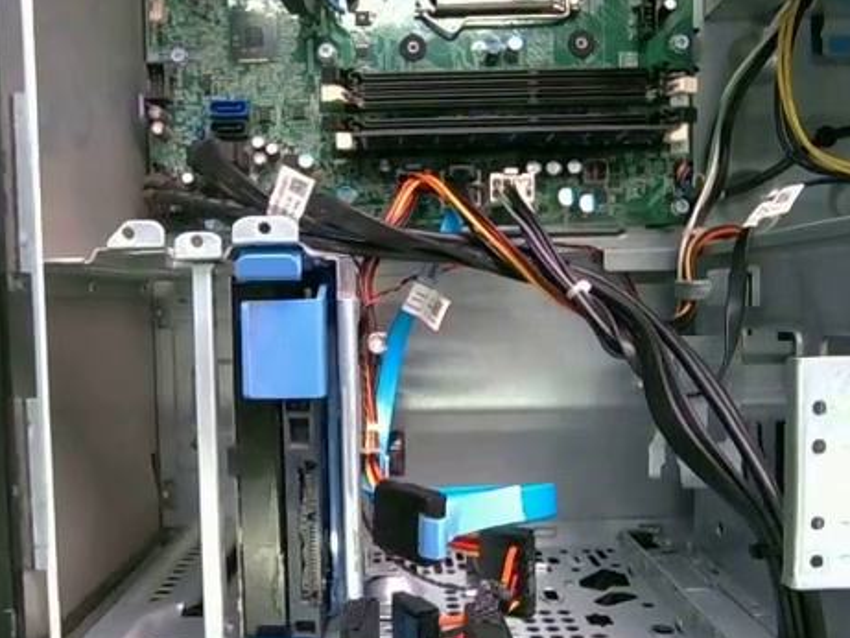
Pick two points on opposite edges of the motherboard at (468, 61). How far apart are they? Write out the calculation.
True size ≈ 24.2 cm
Opposite edges: (148, 61), (692, 61)
Size in the image = 692 − 148 = 544 px
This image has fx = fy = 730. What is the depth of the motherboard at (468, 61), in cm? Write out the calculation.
Distance from the camera = focal length × true size ÷ size in the image = 730 × 24.2 ÷ 544 = 32.5 cm
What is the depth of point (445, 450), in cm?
35.2
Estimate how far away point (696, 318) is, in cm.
30.9
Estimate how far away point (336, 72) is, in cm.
30.8
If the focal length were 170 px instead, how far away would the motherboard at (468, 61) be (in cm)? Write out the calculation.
Distance from the camera = focal length × true size ÷ size in the image = 170 × 24.2 ÷ 544 = 7.6 cm
